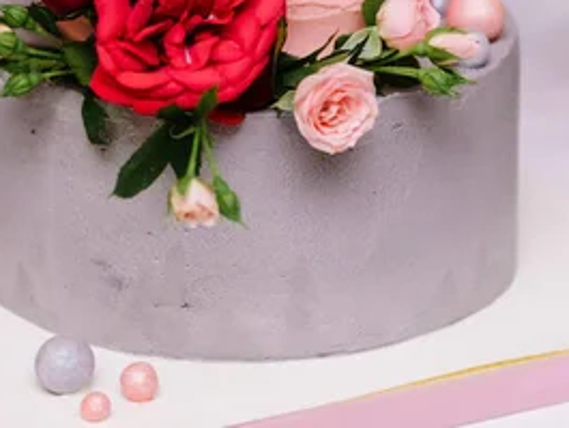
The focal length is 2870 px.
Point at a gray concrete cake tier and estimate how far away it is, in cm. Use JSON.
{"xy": [293, 244], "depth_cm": 107.2}
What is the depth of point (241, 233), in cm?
106.8
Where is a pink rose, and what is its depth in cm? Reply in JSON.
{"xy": [336, 108], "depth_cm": 103.2}
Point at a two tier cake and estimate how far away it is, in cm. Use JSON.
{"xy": [241, 35], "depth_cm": 102.4}
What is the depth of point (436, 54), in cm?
107.0
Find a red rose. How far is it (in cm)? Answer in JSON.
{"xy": [185, 1], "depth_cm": 102.3}
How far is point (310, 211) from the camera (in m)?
1.069
